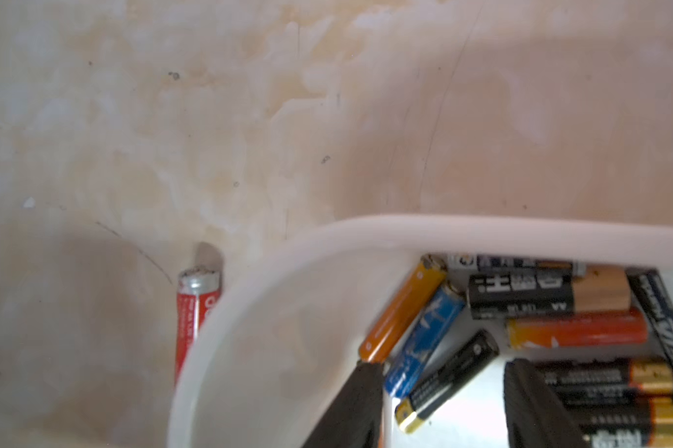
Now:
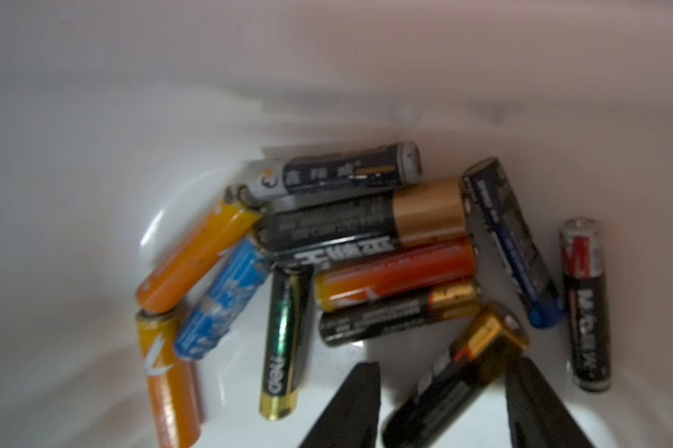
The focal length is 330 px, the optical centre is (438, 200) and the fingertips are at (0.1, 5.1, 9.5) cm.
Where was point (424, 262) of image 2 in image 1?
[603, 325]
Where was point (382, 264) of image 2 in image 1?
[566, 320]
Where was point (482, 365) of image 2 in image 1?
[657, 428]
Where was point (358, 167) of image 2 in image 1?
[539, 262]
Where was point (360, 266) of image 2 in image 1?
[547, 318]
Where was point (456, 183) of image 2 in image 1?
[625, 276]
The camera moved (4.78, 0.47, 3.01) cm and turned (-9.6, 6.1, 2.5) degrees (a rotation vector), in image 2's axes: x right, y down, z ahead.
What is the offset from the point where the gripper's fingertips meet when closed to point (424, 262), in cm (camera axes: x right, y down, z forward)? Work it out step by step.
Same point in image 1: (603, 325)
Lens distortion: small
Without the rotation = (603, 325) rotated by (9.6, -6.1, -2.5) degrees = (559, 255)
Parallax in x = 559 − 424 = 135 px
Pixels from centre = 559 − 438 = 121 px
Depth = (focal length × move right − pixels from centre × move ahead) ÷ parallax = (330 × 4.78 − 121 × 3.01) ÷ 135 = (1577.4 − 364.21) ÷ 135 = 1213.19 ÷ 135 = 9.0 cm
Right of the camera = (x − centre x) × depth ÷ focal length = (424 − 438) × 9.0 ÷ 330 = -0.4 cm
Down from the camera = (y − centre y) × depth ÷ focal length = (262 − 200) × 9.0 ÷ 330 = 1.7 cm
From the fingertips = (right, down, depth) − fingertips = (-0.4, 1.7, 9.0) − (0.1, 5.1, 9.5) = (-0.5, -3.4, -0.5) cm
If I closed now, would that point be between the fingertips? no
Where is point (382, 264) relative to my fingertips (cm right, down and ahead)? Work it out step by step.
Same point in image 1: (566, 320)
Lens distortion: small
Without the rotation = (566, 320) rotated by (9.6, -6.1, -2.5) degrees = (526, 253)
Parallax in x = 526 − 382 = 144 px
Pixels from centre = 526 − 438 = 88 px
Depth = (focal length × move right − pixels from centre × move ahead) ÷ parallax = (330 × 4.78 − 88 × 3.01) ÷ 144 = (1577.4 − 264.88) ÷ 144 = 1312.52 ÷ 144 = 9.1 cm
Right of the camera = (x − centre x) × depth ÷ focal length = (382 − 438) × 9.1 ÷ 330 = -1.5 cm
Down from the camera = (y − centre y) × depth ÷ focal length = (264 − 200) × 9.1 ÷ 330 = 1.8 cm
From the fingertips = (right, down, depth) − fingertips = (-1.5, 1.8, 9.1) − (0.1, 5.1, 9.5) = (-1.6, -3.3, -0.4) cm
If I closed now, would that point be between the fingertips? no
